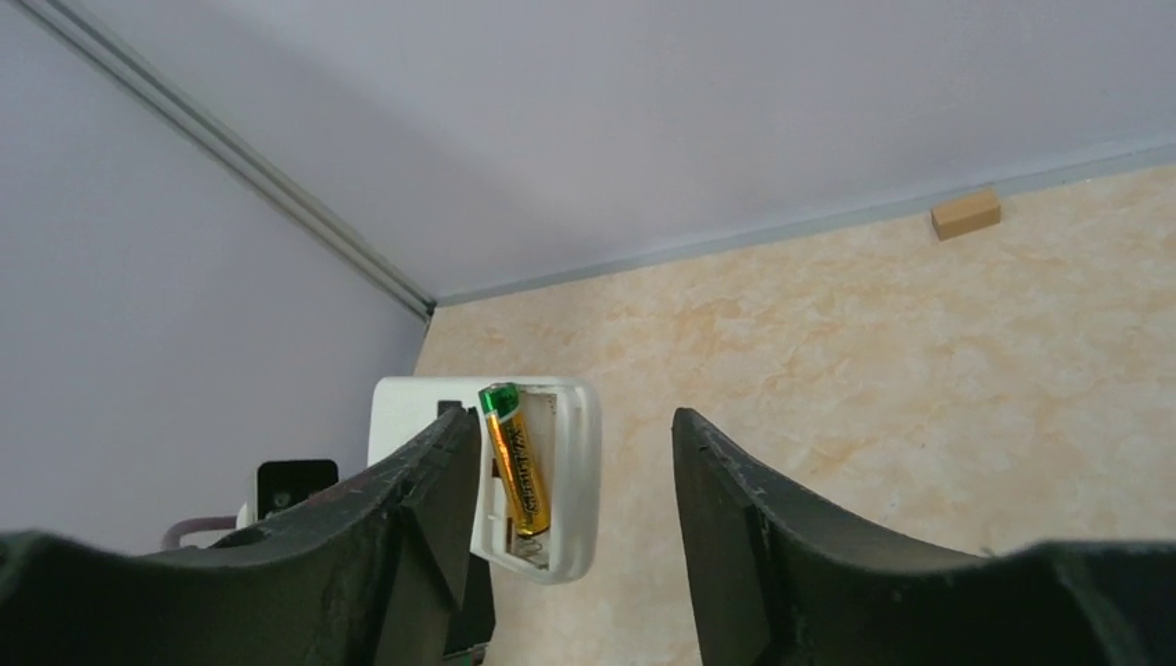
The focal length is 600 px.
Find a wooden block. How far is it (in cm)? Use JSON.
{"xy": [970, 214], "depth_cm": 53.7}
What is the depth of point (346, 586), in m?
0.07
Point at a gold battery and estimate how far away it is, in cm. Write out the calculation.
Position in the image: (516, 458)
Opposite edges: (496, 385), (537, 533)
Size in pixels = sqrt((537 - 496)^2 + (533 - 385)^2) = 154 px
True size: about 4.0 cm
Depth = focal length * true size / size in pixels = 600 * 4.0 / 154 = 15.6 cm
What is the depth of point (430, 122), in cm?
64.4
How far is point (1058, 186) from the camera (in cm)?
53.4
